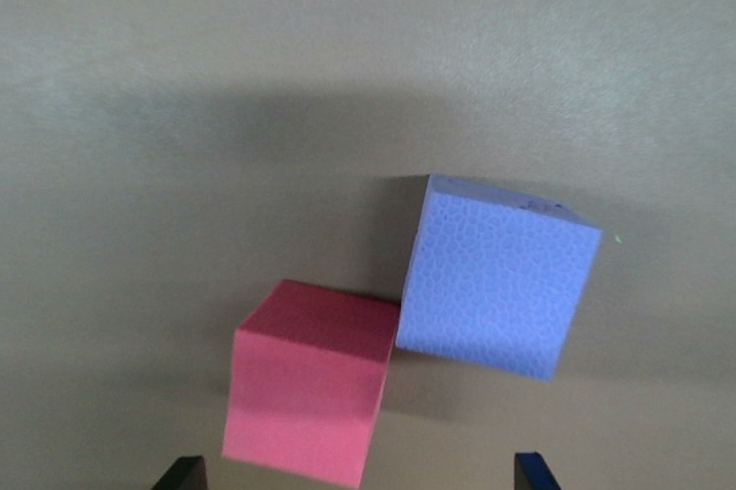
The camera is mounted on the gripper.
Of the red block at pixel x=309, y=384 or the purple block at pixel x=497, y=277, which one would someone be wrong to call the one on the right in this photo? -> the red block
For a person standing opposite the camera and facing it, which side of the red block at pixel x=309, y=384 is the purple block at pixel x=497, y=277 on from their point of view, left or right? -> left
